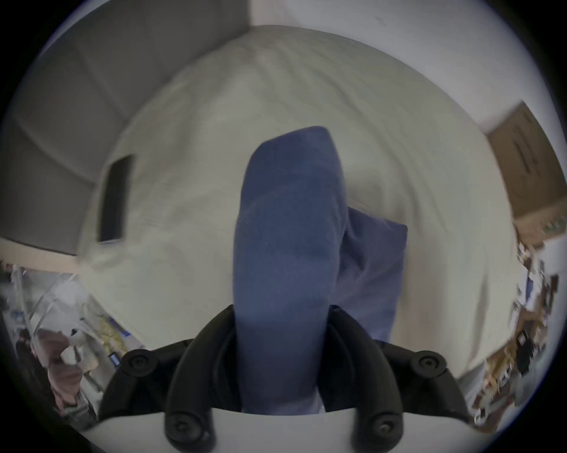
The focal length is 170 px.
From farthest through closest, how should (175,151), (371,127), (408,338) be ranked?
1. (371,127)
2. (175,151)
3. (408,338)

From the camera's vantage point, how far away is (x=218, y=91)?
0.772ft

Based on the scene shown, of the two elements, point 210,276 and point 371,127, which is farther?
point 371,127

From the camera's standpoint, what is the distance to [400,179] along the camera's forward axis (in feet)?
0.69

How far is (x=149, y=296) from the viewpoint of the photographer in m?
0.16

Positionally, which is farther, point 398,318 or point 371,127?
point 371,127

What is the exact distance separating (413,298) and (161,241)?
1.133ft

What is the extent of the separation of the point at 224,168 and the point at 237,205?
0.06 m

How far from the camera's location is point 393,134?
23.0 cm

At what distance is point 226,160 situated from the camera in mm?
203

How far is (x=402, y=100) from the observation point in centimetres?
26.6

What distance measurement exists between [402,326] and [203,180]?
1.088 feet

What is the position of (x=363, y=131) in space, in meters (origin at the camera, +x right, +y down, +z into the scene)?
(0.130, -0.155, 0.225)

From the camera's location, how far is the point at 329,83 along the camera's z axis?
0.25 metres

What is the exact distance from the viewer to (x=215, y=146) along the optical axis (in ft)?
0.68

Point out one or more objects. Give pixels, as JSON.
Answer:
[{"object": "shirt", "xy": [288, 244]}]

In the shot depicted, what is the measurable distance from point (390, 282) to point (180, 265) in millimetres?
250

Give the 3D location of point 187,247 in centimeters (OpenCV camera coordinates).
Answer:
(-11.4, 2.5, 17.8)
